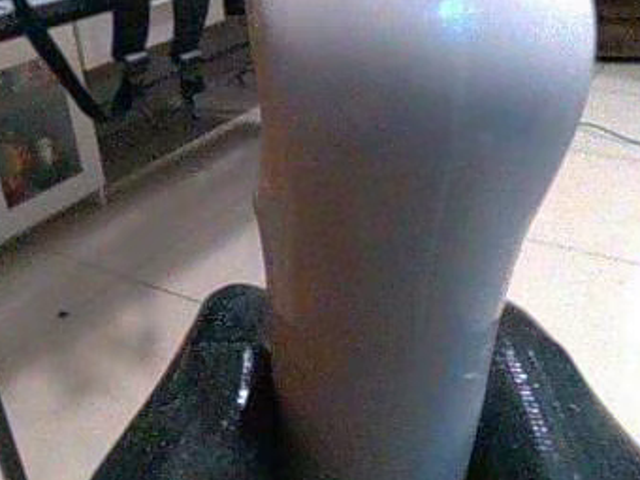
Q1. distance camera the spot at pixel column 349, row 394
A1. Approx. 0.061 metres.

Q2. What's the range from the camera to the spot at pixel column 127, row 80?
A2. Approx. 0.848 metres.

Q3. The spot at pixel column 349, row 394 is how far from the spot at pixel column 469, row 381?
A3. Approx. 0.010 metres.

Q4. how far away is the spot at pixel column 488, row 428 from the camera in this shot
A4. Approx. 0.067 metres.

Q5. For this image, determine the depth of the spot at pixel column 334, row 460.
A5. Approx. 0.065 metres.

